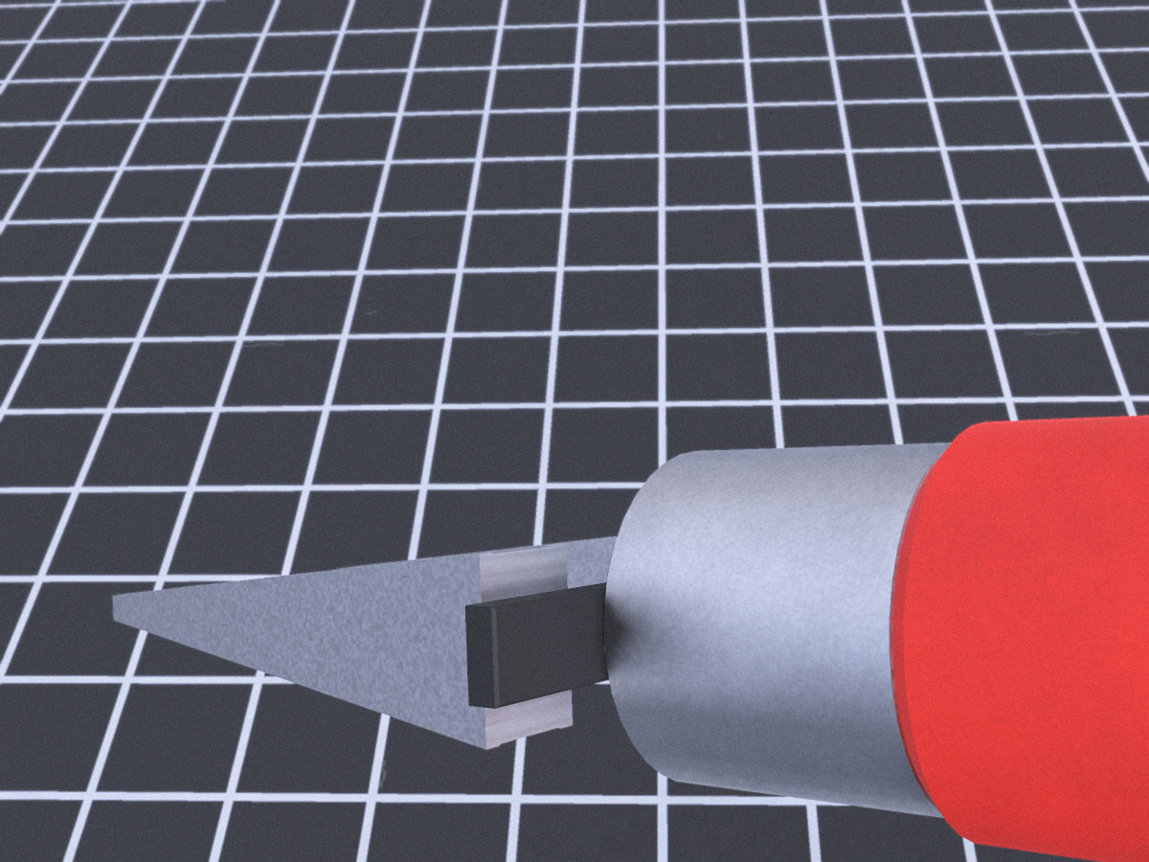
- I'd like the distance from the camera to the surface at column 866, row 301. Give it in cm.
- About 71.3 centimetres
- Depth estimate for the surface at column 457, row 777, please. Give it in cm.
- About 52.5 centimetres
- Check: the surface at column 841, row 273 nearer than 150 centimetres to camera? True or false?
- True
